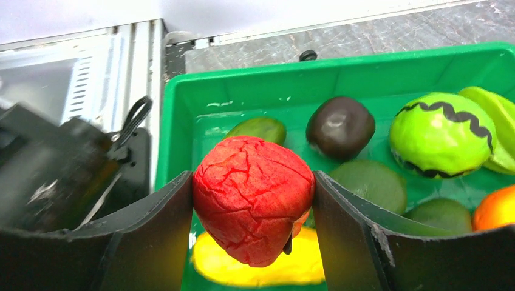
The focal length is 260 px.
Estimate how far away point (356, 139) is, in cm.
24.6
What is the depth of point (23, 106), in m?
0.153
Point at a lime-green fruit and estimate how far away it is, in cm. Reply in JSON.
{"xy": [440, 133], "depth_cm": 21.4}
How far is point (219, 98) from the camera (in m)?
0.302
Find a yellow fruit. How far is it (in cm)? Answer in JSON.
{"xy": [230, 269], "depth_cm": 20.6}
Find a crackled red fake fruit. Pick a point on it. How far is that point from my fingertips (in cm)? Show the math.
Where the fingertips would meet: pixel (254, 176), depth ≈ 14.9 cm
Crackled red fake fruit: pixel (249, 193), depth ≈ 11.3 cm
Ahead = object depth − fingertip depth = 11.3 − 14.9 = -3.6 cm
Right of the fingertips ≈ -0.2 cm
Down from the fingertips ≈ 0.3 cm
Total distance = √(ahead² + right² + down²) = √((-3.6)² + (-0.2)² + 0.3²) = 3.6 cm
